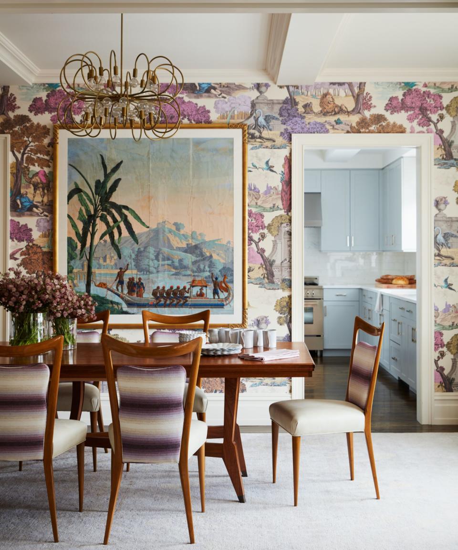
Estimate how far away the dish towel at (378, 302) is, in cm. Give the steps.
Endpoints: (380, 291), (377, 312)
Real span ≈ 25.7 cm
Span in the image = √((380 - 377)² + (312 - 291)²) = 21 px
Focal length ≈ 540 px
Distance = focal length · real span / span in the image = 540 · 25.7 / 21 = 660.9 cm
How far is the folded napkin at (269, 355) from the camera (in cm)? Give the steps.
Endpoints: (240, 358), (297, 350)
Real span ≈ 31.0 cm
Span in the image = √((297 - 240)² + (358 - 350)²) = 58 px
Distance = focal length · real span / span in the image = 540 · 31.0 / 58 = 288.6 cm
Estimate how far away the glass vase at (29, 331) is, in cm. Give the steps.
Endpoints: (11, 329), (50, 329)
Real span ≈ 21.0 cm
Span in the image = 50 - 11 = 39 px
Distance = focal length · real span / span in the image = 540 · 21.0 / 39 = 290.8 cm
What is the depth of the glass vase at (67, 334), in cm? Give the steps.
Endpoints: (65, 318), (65, 350)
Real span ≈ 18.4 cm
Span in the image = 350 - 318 = 32 px
Distance = focal length · real span / span in the image = 540 · 18.4 / 32 = 310.5 cm
